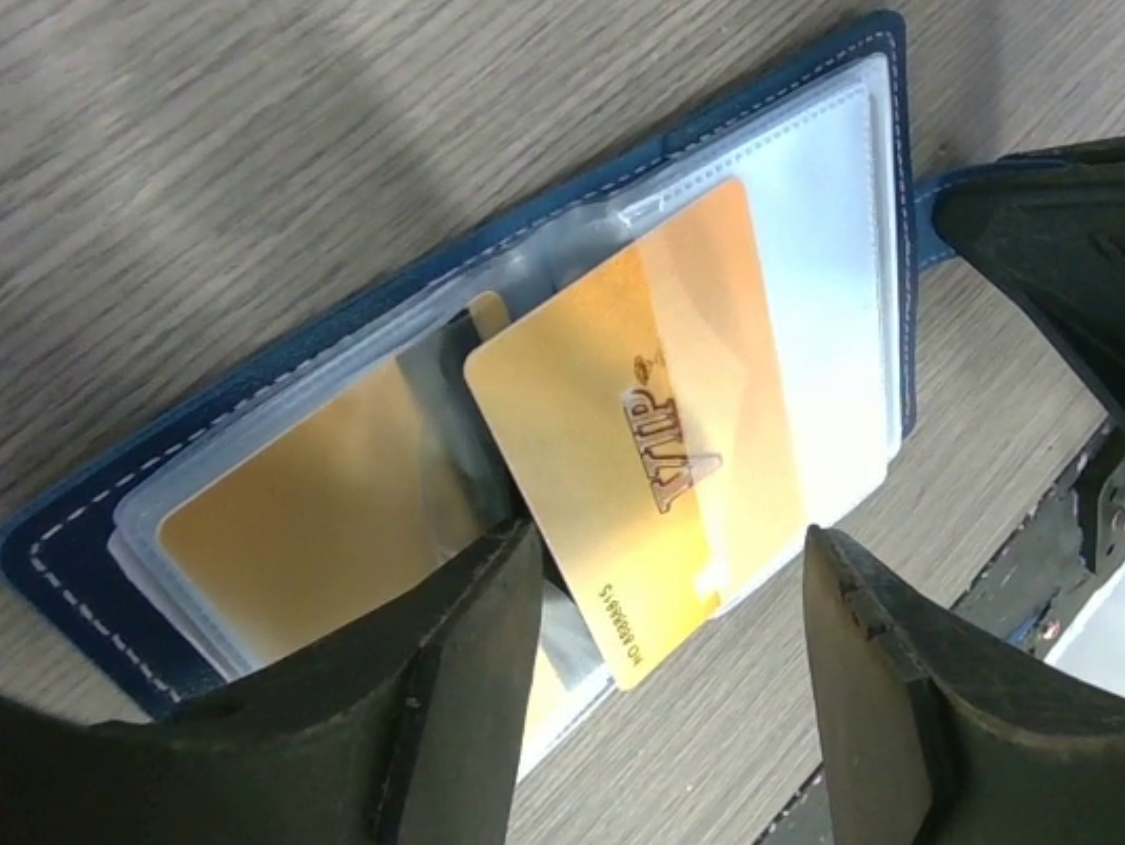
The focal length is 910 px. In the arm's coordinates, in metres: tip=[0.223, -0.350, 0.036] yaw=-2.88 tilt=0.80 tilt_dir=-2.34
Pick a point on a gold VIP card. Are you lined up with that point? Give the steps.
Gold VIP card: pixel (643, 443)
Going straight down, the gripper lands at: (621, 508)
Gap right in the image ≈ 0.005 m
Gap up in the image ≈ 0.011 m
Image right, in the arm's axes = (cos(yaw), sin(yaw)) = (cos(-2.88), sin(-2.88)) = (-0.966, -0.259)
Image up, in the arm's axes = (-sin(yaw), cos(yaw)) = (0.259, -0.966)
Move = gap right × image right + gap up × image up = 0.005 × (-0.966, -0.259) + 0.011 × (0.259, -0.966) = (-0.002, -0.012) m
New position = tip + move = (0.223, -0.350) + (-0.002, -0.012) = (0.221, -0.362) m
Length of the move = √((-0.002)² + (-0.012)²) = 0.012 m
Lined up (within 0.02 m)? 0.012 < 0.02, so yes
